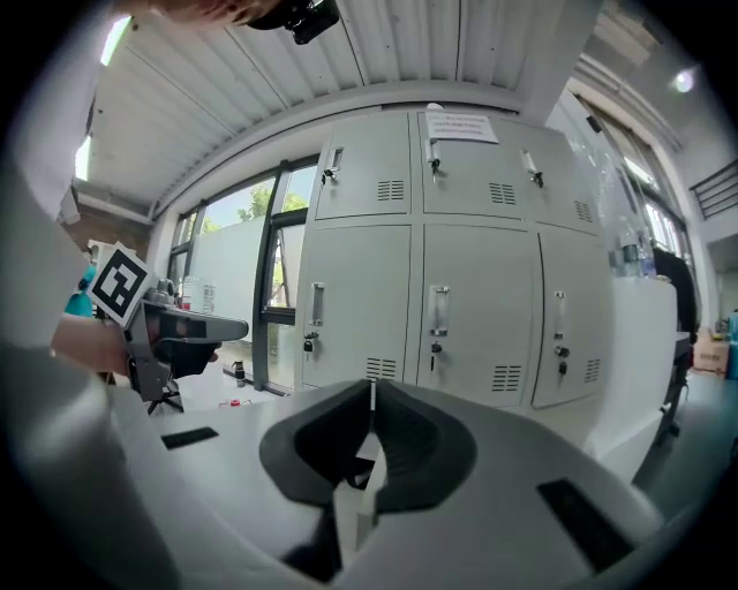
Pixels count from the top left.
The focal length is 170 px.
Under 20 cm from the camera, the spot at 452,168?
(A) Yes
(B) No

B

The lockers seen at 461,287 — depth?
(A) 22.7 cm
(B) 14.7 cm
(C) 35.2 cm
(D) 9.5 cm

C

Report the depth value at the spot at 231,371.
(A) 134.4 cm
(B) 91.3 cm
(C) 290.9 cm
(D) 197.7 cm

A

